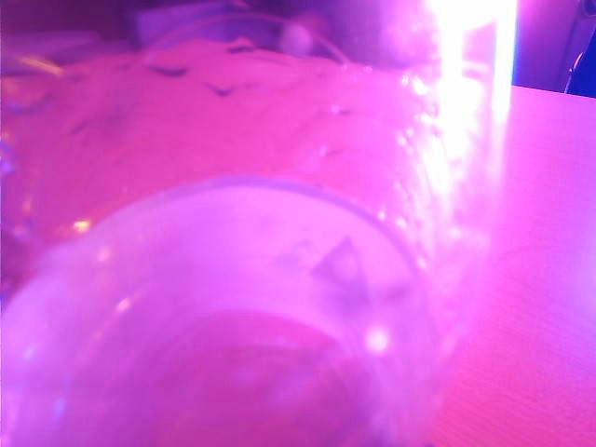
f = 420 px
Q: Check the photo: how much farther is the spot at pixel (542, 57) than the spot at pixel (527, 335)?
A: Around 826 mm.
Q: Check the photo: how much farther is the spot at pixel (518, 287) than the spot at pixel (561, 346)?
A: Around 38 mm.
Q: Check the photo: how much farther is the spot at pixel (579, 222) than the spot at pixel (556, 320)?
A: Around 85 mm.
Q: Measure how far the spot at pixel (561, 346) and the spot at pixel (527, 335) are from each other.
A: Around 16 mm.
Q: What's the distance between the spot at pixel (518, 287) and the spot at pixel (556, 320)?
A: Around 29 mm.
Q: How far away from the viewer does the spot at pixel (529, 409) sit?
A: Around 187 mm.
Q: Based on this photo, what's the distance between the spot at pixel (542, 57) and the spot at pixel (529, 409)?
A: Around 1105 mm.
